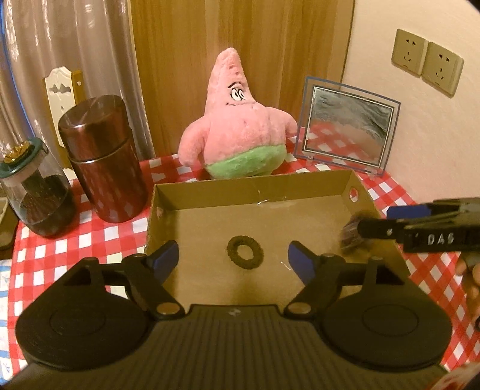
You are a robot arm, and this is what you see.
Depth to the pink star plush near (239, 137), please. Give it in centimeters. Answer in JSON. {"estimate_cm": 33.8}
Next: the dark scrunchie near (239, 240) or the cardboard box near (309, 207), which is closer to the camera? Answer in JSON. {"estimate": "dark scrunchie"}
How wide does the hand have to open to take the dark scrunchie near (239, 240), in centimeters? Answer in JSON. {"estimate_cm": 5.6}
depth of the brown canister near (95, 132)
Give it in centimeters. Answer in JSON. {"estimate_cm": 24.6}
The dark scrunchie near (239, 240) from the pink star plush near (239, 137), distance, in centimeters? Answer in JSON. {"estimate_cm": 15.5}
